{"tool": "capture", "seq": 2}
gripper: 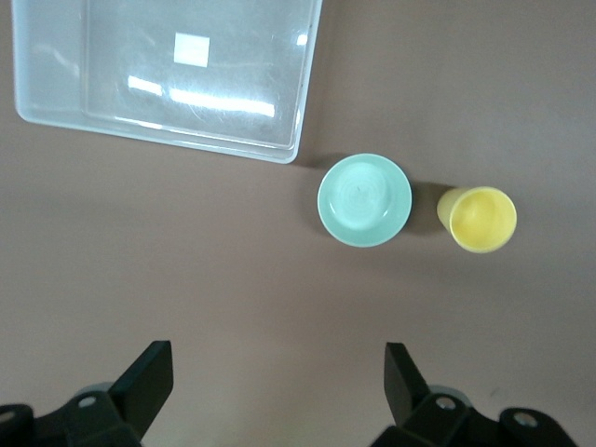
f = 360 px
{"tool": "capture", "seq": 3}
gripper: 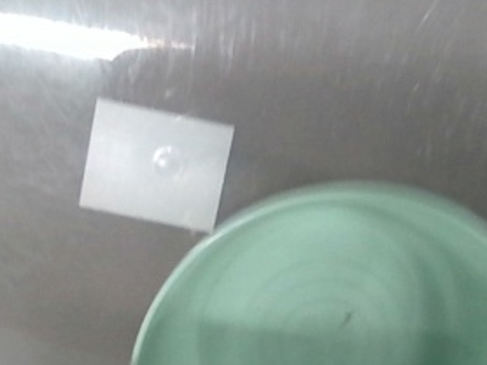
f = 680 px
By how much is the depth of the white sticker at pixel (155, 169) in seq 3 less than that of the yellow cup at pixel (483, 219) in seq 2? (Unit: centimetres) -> 24 centimetres
